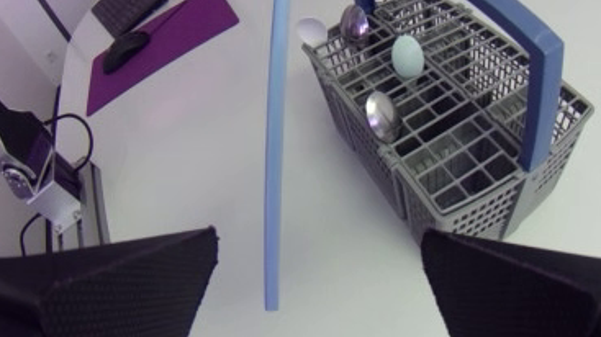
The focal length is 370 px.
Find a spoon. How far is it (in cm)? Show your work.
Position in the image: (380, 112)
Opposite edges: (374, 91), (391, 143)
Apparent span = sqrt((391 - 374)^2 + (143 - 91)^2) = 55 px
True span: about 3.5 cm
Distance from the camera = focal length * true span / apparent span = 370 * 3.5 / 55 = 23.5 cm
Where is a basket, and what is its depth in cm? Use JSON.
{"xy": [464, 177], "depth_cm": 21.4}
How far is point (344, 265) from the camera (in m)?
0.325
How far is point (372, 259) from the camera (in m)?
0.322
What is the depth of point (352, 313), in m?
0.295
